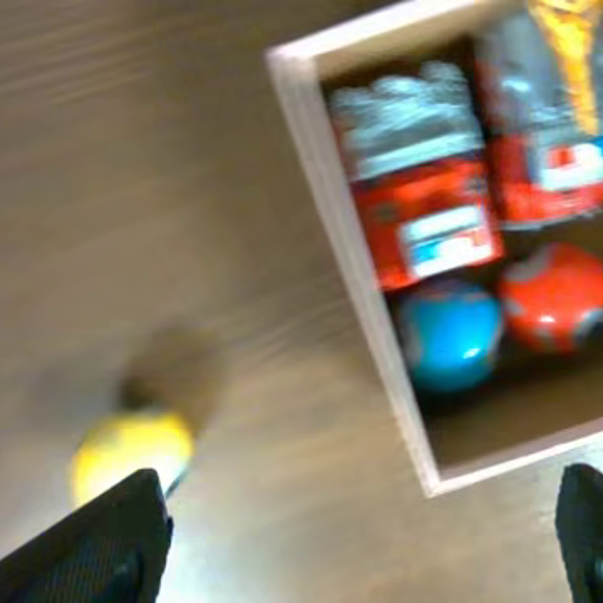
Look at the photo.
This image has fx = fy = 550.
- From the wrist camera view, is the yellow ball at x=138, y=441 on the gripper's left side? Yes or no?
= yes
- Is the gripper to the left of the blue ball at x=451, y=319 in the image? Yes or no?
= yes
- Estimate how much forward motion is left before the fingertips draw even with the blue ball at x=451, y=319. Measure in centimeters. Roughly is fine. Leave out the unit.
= 17
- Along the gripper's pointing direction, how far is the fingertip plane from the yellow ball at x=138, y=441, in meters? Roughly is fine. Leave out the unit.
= 0.15
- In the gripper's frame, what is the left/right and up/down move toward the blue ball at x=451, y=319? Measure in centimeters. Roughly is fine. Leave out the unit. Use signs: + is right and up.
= 4, -5
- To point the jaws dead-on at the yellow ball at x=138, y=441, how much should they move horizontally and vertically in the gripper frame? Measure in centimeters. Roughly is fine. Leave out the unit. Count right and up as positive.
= -12, -11
